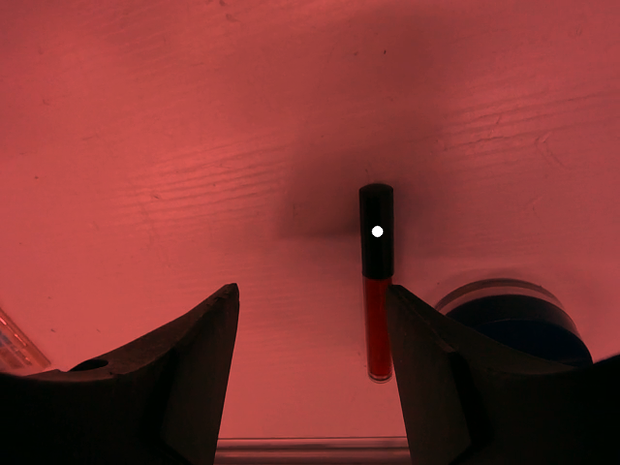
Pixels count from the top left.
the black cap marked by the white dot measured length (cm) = 4.0
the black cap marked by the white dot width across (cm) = 1.3
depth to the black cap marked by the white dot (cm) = 15.0
